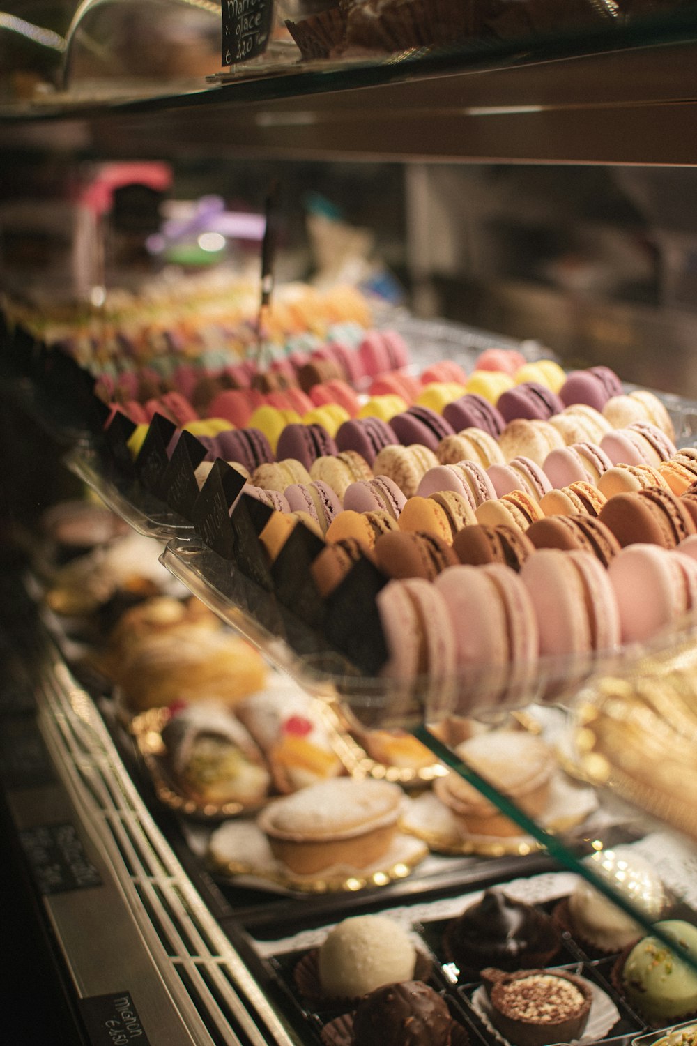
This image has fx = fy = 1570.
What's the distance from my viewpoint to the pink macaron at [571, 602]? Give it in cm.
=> 50.7 centimeters.
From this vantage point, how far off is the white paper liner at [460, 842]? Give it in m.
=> 0.771 meters.
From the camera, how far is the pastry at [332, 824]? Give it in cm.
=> 76.0 centimeters.
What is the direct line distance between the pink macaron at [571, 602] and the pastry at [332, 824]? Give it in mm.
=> 291 millimeters.
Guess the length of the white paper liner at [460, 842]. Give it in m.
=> 0.094 meters.
